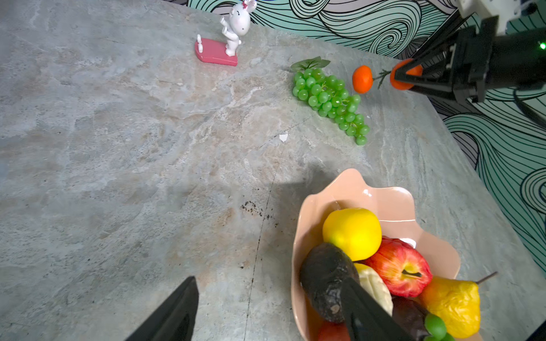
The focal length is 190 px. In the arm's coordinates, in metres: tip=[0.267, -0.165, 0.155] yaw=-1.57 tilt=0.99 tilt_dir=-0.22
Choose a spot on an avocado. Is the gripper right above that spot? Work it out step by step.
Avocado: pixel (325, 280)
Spot straight below the gripper: (225, 286)
Error right in the image ≈ 0.071 m
Error up in the image ≈ 0.003 m
Image right, in the arm's axes = (cos(yaw), sin(yaw)) = (cos(-1.57), sin(-1.57)) = (0.001, -1.000)
Image up, in the arm's axes = (-sin(yaw), cos(yaw)) = (1.000, 0.001)
Move = error right × image right + error up × image up = 0.071 × (0.001, -1.000) + 0.003 × (1.000, 0.001) = (0.003, -0.071) m
Goal = tip + move = (0.267, -0.165) + (0.003, -0.071) = (0.270, -0.236) m
Distance to move = √(0.003² + (-0.071)²) = 0.071 m
Lined up (within 0.02 m)? 0.071 ≥ 0.02, so no
